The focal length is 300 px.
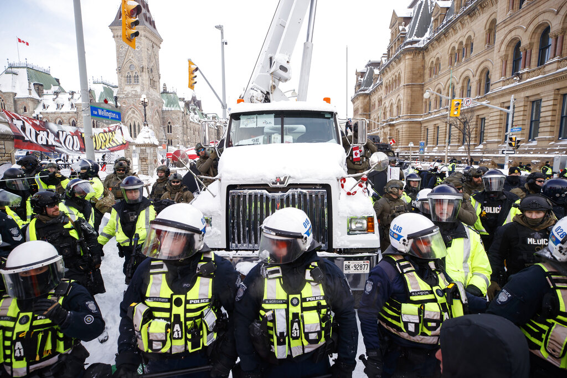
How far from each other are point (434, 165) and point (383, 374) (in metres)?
13.2

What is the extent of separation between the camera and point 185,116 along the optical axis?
258 ft

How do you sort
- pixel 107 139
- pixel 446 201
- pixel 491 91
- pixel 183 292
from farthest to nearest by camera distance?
pixel 491 91
pixel 107 139
pixel 446 201
pixel 183 292

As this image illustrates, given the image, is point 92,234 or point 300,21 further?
point 300,21

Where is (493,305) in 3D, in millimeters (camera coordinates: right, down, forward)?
(1569, 872, 2211)

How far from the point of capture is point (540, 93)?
22609 mm

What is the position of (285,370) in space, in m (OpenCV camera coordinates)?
(0.02, 1.41, 2.29)

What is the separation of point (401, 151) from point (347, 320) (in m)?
47.3

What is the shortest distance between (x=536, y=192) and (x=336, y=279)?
482 centimetres

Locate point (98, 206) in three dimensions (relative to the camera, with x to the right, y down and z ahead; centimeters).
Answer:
(-388, 37, 620)

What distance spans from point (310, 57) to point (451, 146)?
112 ft

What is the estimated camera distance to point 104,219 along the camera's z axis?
4570mm

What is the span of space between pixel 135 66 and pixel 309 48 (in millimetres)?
63586

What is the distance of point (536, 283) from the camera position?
6.78 feet

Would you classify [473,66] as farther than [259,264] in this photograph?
Yes

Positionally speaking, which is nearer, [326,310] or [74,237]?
[326,310]

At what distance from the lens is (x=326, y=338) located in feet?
7.29

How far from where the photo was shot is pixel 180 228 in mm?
2197

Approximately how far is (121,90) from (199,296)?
70328 millimetres

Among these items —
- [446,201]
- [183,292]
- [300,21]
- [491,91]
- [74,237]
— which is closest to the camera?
[183,292]

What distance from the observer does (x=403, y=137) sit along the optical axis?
4694 cm

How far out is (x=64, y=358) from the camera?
2.14 meters

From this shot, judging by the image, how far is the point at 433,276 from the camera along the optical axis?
231 cm
